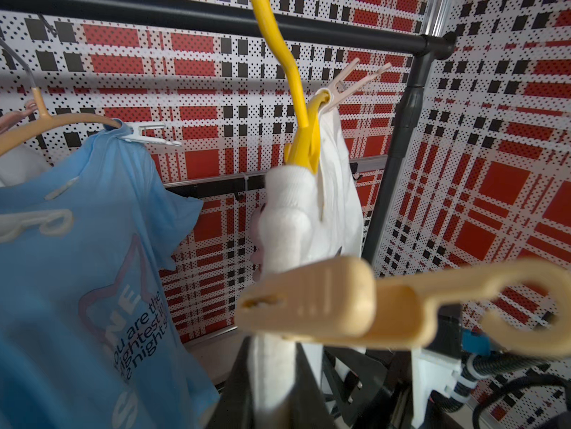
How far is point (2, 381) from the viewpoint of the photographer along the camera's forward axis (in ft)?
0.417

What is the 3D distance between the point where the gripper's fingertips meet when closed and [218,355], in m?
0.672

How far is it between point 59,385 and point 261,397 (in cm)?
19.1

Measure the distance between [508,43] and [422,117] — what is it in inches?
7.88

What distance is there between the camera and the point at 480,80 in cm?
55.3

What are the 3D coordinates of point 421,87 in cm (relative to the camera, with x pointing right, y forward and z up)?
(18.4, 34.1, 16.3)

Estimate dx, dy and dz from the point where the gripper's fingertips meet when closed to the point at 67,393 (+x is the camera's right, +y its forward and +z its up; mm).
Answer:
(-151, 68, -71)

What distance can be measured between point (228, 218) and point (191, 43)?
13.34 inches

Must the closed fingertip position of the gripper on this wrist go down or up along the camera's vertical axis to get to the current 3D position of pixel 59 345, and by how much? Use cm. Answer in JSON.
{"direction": "down", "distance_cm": 3.9}

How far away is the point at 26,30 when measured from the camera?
0.289 meters

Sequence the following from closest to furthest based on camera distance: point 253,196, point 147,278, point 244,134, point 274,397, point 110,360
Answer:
1. point 274,397
2. point 110,360
3. point 147,278
4. point 244,134
5. point 253,196

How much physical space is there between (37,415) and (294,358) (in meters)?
0.199

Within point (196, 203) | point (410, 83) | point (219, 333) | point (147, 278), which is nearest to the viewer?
point (147, 278)

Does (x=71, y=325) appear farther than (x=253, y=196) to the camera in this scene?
No

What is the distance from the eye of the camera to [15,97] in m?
0.309

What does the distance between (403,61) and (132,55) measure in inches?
23.78

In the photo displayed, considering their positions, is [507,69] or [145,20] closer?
[145,20]

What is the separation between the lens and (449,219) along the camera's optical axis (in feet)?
2.176

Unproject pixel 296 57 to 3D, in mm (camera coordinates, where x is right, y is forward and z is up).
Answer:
(20, 479, 293)

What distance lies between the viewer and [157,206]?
1.297ft

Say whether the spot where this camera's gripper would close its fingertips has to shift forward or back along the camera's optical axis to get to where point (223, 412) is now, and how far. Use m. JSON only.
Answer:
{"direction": "back", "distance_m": 0.036}

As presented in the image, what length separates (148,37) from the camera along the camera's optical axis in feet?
1.157

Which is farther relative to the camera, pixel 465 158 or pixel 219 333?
pixel 219 333

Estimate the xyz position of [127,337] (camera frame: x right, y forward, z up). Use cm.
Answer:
(-19.4, 28.2, -14.0)

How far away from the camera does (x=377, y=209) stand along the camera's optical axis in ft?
1.405

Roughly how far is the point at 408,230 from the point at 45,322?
824 millimetres

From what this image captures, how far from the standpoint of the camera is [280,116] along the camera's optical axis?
1.699ft
